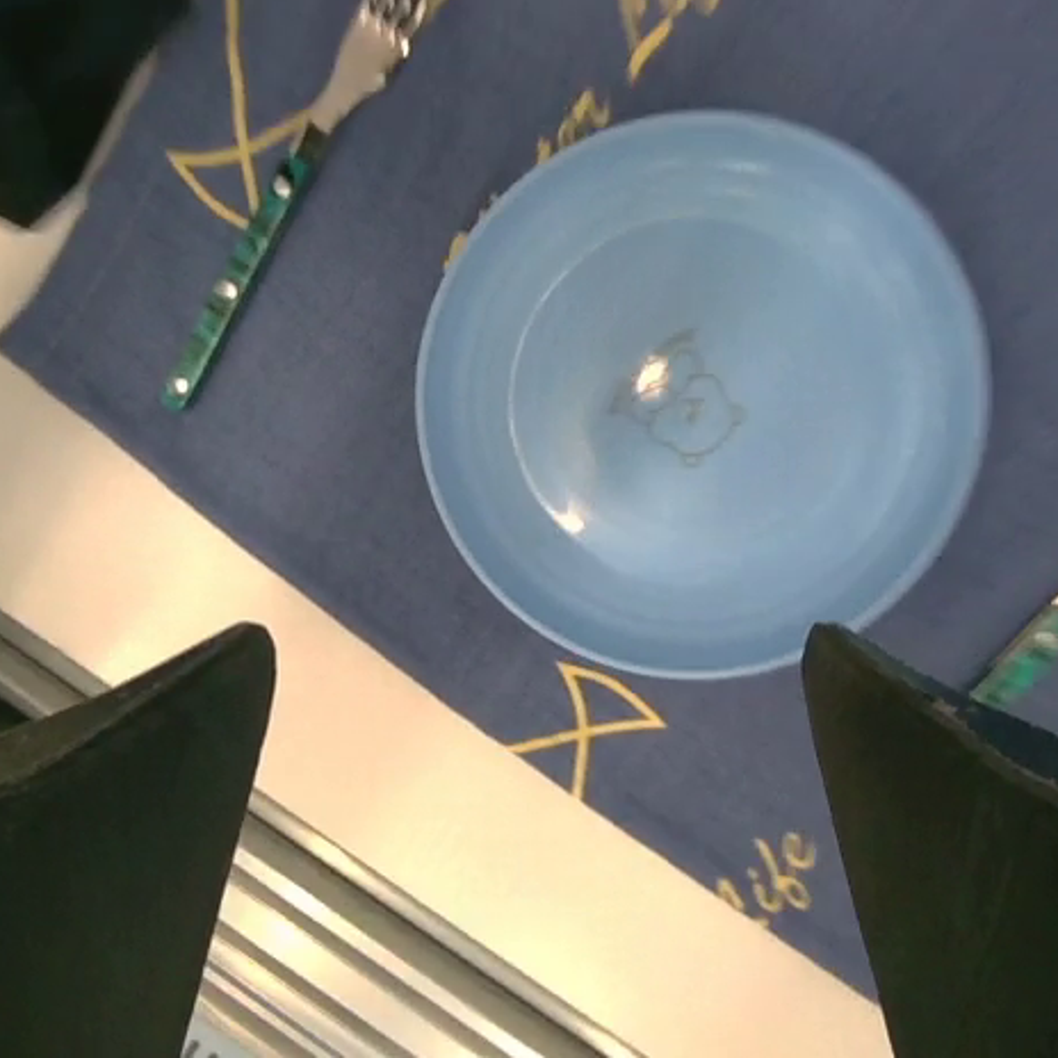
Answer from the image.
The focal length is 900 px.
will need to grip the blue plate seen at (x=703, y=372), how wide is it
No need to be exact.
roughly 20 cm
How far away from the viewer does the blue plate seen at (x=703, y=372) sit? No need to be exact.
roughly 33 cm
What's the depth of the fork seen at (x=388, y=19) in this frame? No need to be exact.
roughly 33 cm
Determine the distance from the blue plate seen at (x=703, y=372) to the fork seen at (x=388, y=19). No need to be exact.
roughly 18 cm
